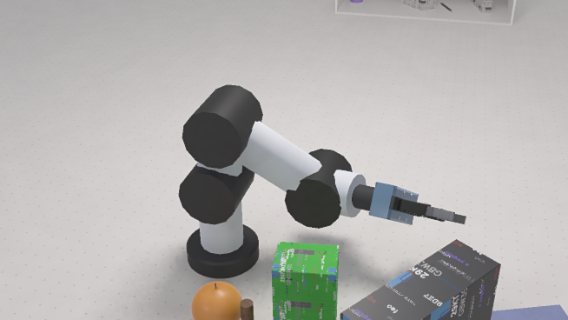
(1) Say the depth of the box located at (x=305, y=297).
a. 1.792m
b. 0.895m
Solution: b
(2) how far is it the box located at (x=305, y=297) to the surface at (x=288, y=218)
a. 0.729m
b. 0.363m
Solution: b
(3) distance from camera to the surface at (x=305, y=281)?
a. 0.880m
b. 1.540m
Solution: a
